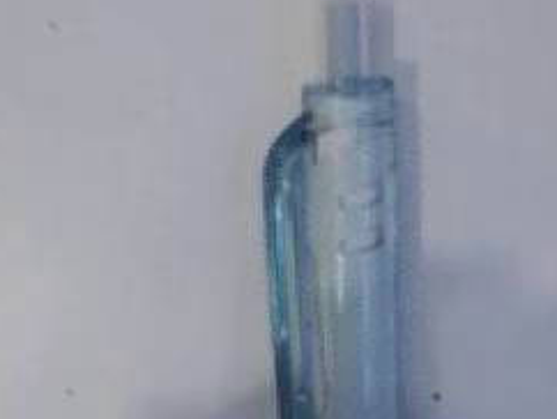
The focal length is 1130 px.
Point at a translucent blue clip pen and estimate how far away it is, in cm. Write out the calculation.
Pixel: (332, 166)
Endpoints: (276, 379), (396, 376)
Size in pixels = √((396 − 276)² + (379 − 376)²) = 120 px
True size ≈ 1.5 cm
Distance from the camera = focal length × true size ÷ size in pixels = 1130 × 1.5 ÷ 120 = 14.1 cm
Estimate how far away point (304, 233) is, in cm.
13.6
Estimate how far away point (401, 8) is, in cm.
13.7
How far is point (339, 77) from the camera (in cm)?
13.6
